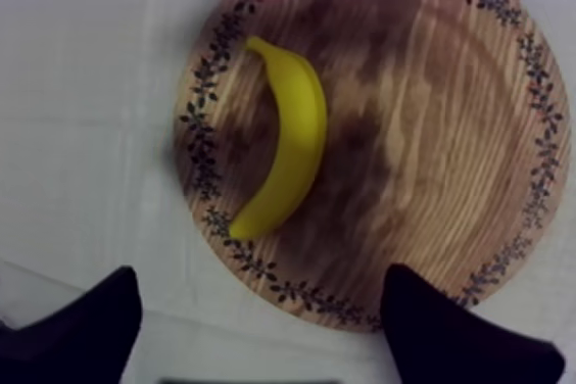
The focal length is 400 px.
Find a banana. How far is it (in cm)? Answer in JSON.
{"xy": [276, 200], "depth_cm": 27.1}
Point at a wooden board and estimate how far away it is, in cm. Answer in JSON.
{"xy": [433, 197], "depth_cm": 28.0}
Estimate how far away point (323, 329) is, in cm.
32.0
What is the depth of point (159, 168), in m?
0.32
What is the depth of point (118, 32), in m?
0.30
